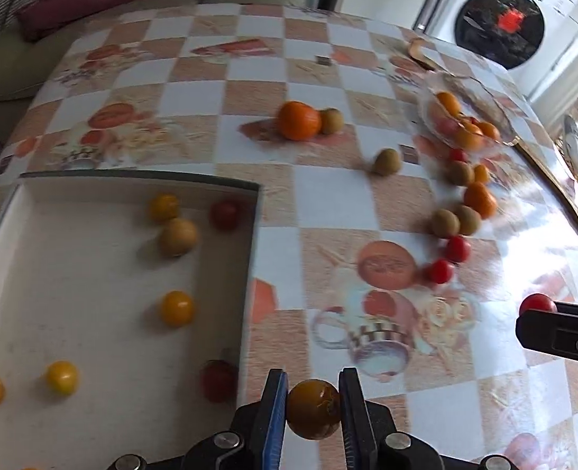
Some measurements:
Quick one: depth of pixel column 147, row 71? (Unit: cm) 32.7 centimeters
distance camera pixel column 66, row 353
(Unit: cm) 16.8 centimeters
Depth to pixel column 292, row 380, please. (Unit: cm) 18.8 centimeters
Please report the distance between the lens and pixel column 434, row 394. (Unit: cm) 19.3 centimeters
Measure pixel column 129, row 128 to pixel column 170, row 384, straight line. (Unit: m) 0.233 meters
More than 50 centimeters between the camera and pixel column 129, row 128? No
